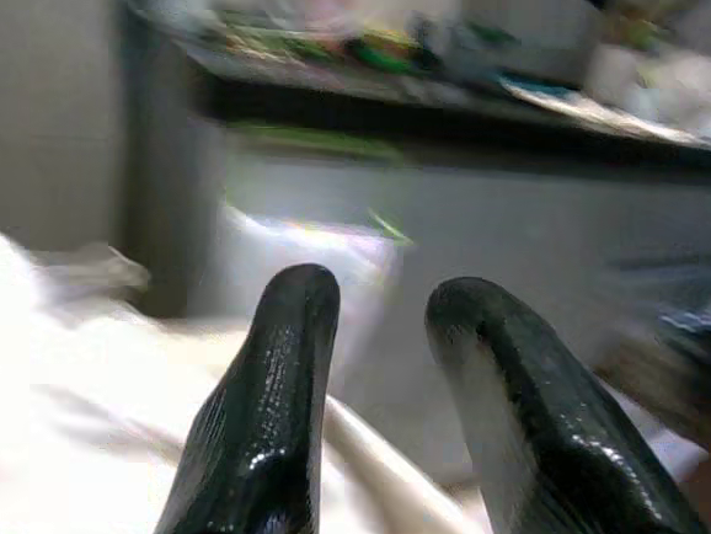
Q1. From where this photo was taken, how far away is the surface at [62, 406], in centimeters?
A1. 19.6 cm.

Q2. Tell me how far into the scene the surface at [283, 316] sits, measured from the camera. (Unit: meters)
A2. That's 0.075 m.

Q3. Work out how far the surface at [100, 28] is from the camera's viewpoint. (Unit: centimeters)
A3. 86.1 cm from the camera.

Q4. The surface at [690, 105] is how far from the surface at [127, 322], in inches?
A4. They're about 46.1 in apart.

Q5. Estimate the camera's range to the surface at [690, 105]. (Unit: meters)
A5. Somewhere near 1.027 m.

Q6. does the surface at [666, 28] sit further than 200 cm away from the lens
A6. nope

